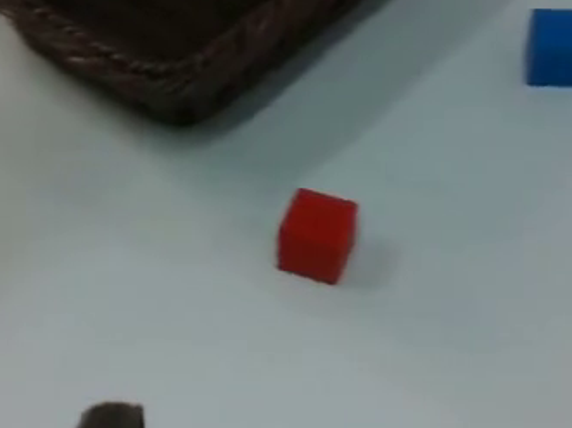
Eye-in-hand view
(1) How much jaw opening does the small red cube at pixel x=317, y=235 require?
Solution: 3.3 cm
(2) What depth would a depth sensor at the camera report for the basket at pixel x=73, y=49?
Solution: 50.0 cm
